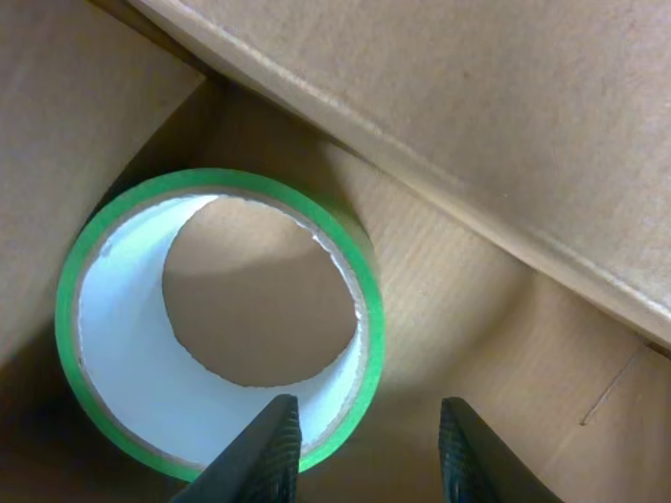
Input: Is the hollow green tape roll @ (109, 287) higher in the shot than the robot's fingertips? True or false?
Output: true
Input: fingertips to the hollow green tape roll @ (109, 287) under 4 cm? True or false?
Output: false
